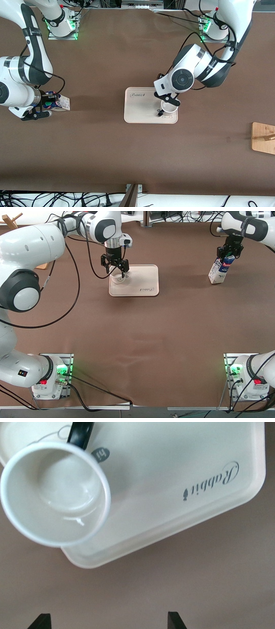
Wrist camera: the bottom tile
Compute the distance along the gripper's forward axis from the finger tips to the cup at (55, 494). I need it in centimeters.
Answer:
10.4
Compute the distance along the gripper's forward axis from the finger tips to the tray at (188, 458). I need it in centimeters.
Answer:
11.0
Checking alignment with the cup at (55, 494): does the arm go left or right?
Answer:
left
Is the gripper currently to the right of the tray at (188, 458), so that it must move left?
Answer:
No
